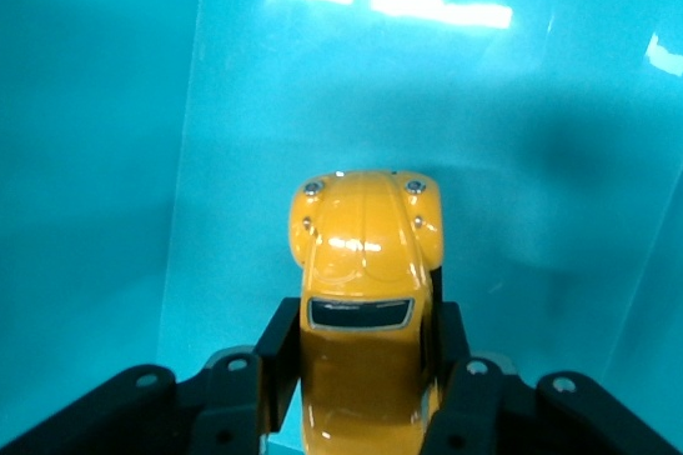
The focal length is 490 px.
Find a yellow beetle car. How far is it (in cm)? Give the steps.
Location: (366, 228)
Endpoints: (300, 313), (430, 313)
Apparent size = 430 - 300 = 130 px
Physical size ≈ 3.7 cm
Depth = focal length × physical size / apparent size = 490 × 3.7 / 130 = 13.9 cm
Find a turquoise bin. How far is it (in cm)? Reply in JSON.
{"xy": [558, 36], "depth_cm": 20.6}
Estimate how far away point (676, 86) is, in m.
0.202
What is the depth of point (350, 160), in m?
0.231
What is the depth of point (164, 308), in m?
0.259
